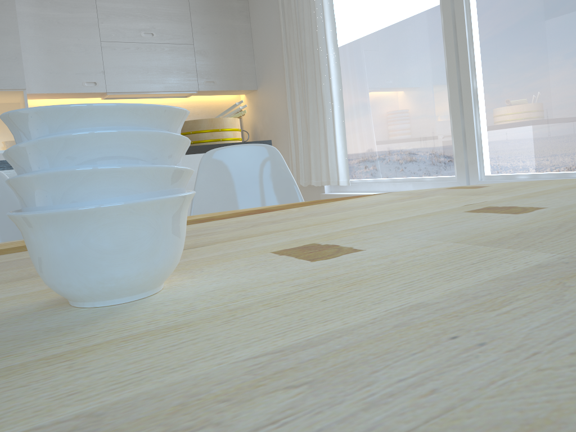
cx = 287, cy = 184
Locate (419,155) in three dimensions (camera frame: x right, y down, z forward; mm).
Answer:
(854, -188, 3223)

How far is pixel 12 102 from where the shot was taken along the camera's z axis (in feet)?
13.2

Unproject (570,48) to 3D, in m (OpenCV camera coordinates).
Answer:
(1.32, -0.64, 2.34)

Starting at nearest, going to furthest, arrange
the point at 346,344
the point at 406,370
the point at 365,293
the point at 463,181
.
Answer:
the point at 406,370 < the point at 346,344 < the point at 365,293 < the point at 463,181

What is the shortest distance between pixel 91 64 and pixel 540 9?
10.7ft

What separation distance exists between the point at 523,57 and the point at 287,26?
2.09 meters

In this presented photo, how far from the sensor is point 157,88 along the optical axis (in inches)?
169

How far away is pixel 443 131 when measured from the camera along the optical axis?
3036mm

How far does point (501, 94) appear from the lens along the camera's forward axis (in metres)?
2.67

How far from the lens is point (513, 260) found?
407 millimetres

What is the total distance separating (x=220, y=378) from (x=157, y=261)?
18 cm

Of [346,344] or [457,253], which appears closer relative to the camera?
[346,344]

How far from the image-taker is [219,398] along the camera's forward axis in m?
0.22

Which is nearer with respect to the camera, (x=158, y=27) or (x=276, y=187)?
(x=276, y=187)

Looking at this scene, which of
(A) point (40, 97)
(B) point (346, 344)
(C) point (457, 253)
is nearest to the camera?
(B) point (346, 344)

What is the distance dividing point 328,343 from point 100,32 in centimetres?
432

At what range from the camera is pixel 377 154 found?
11.7 feet

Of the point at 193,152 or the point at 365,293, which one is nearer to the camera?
the point at 365,293

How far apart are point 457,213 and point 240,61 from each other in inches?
167

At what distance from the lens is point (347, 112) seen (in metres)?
3.81

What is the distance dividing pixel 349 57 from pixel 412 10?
0.67 m

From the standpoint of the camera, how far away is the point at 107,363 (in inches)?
10.7

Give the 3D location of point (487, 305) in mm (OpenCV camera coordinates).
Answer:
(121, 74, 302)
